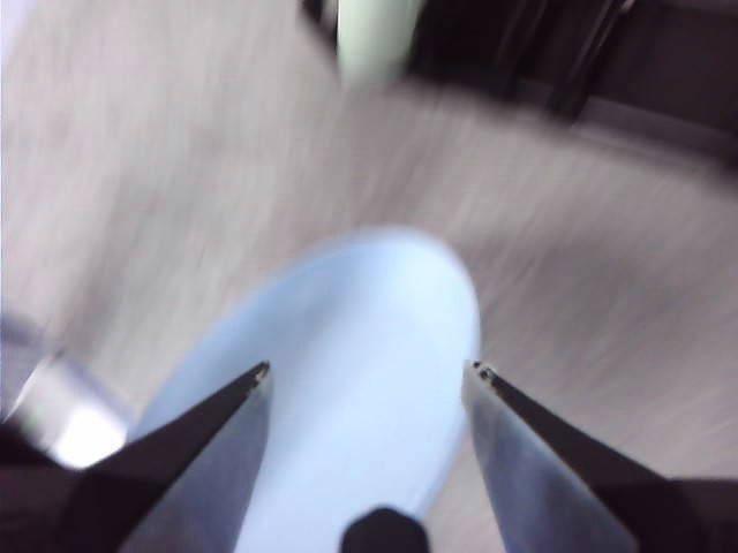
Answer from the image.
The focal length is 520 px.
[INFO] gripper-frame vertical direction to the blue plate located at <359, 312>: down
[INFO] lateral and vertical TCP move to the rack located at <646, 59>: 180 millimeters to the right, 81 millimeters up
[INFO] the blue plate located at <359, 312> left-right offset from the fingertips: 11 millimeters to the left
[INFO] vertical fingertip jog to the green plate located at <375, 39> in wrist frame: 92 millimeters up
